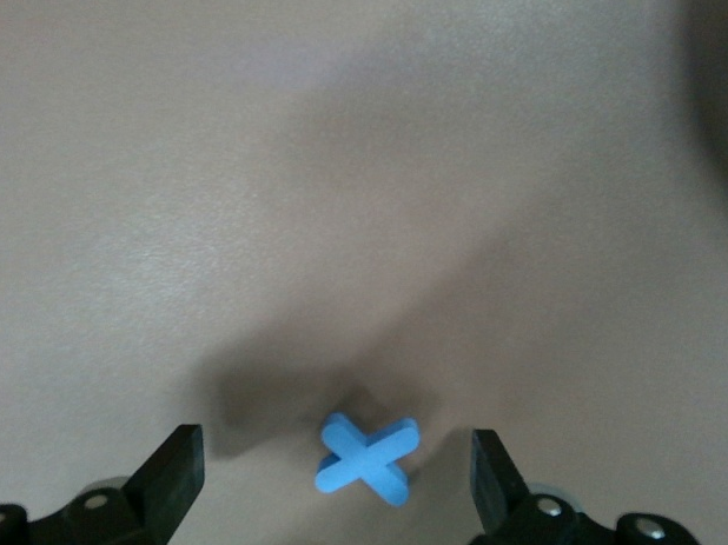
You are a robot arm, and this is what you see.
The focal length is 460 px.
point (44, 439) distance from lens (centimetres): 16
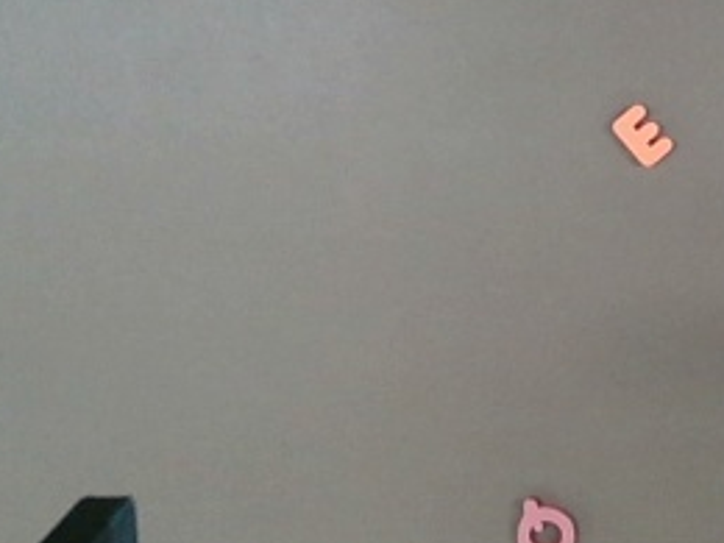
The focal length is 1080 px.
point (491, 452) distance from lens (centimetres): 63
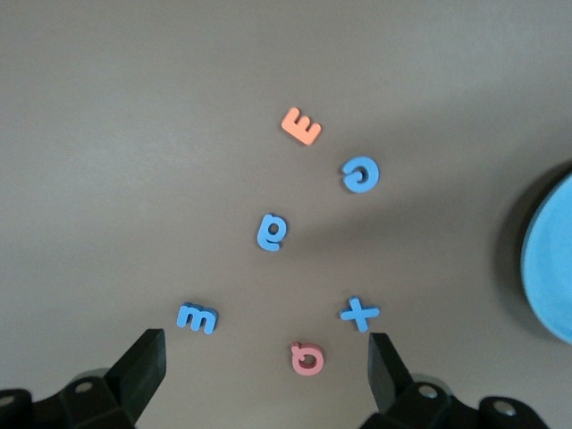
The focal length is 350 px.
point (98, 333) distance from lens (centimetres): 35
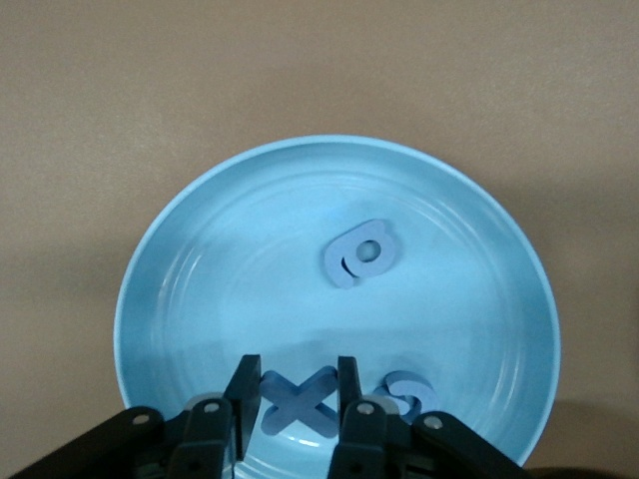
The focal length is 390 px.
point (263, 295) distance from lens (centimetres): 19
